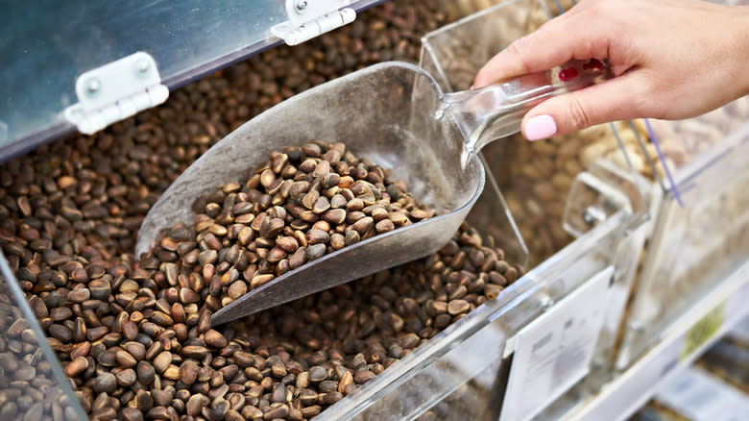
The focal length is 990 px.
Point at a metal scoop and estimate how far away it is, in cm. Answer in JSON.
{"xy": [385, 138], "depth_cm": 52.7}
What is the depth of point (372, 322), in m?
0.50
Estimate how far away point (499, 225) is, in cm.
52.3
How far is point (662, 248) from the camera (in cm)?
56.6
